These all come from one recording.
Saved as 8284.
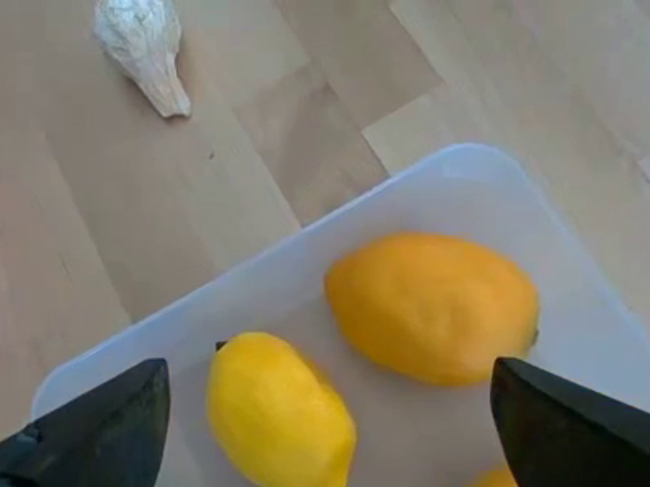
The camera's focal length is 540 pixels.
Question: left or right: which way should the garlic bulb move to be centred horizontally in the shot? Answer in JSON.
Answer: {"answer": "right"}

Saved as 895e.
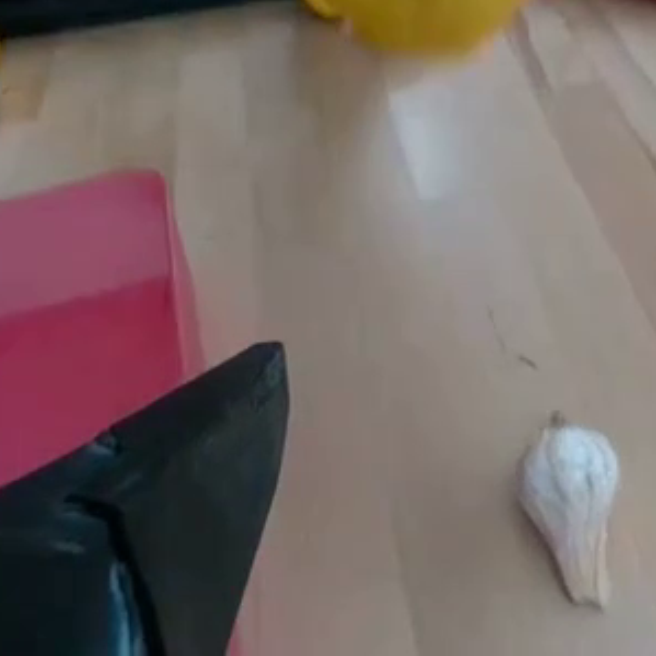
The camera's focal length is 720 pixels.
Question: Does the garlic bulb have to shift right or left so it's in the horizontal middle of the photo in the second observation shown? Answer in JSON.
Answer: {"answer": "left"}

